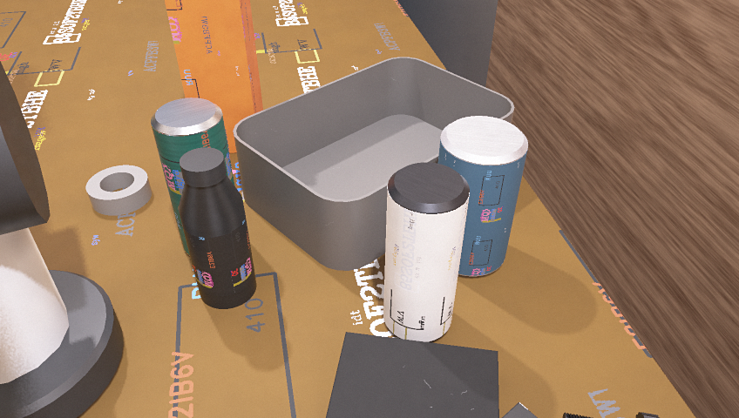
the can at x=423, y=249 camera range:
15.0 in
far object the surface at x=267, y=159 vs the bottle at x=215, y=230:
the surface at x=267, y=159
the surface at x=406, y=179 z-depth:
15.1 in
camera-to-surface at x=344, y=232 distance:
18.9 in
